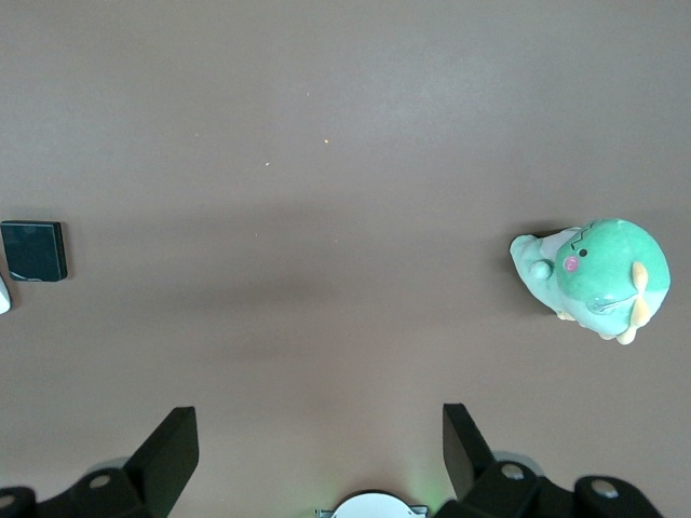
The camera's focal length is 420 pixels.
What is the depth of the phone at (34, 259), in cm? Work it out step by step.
Actual span: about 8.4 cm
Endpoints: (34, 221), (34, 281)
Span in pixels = 281 - 221 = 60 px
Distance = focal length * actual span / span in pixels = 420 * 8.4 / 60 = 58.8 cm
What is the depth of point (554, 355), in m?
0.62
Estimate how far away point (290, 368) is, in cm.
63.0
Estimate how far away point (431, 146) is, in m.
0.54
